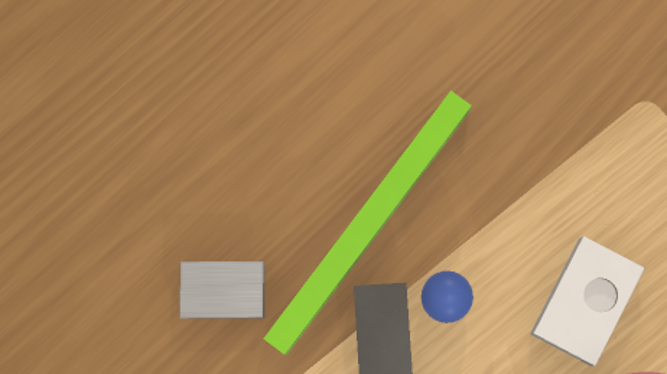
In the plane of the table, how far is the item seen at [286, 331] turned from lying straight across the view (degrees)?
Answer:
Roughly 53°
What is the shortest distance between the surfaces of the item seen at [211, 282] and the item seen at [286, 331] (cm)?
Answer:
Roughly 1.2 centimeters
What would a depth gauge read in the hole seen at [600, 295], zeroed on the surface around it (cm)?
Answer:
Roughly 0.7 centimeters
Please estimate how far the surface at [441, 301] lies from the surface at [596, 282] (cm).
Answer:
Roughly 13.4 centimeters
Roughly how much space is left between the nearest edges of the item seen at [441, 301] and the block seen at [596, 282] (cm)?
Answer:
Roughly 5.5 centimeters
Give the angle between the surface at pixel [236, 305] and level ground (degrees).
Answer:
Roughly 0°
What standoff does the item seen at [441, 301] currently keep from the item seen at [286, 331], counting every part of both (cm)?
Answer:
Roughly 5.7 centimeters
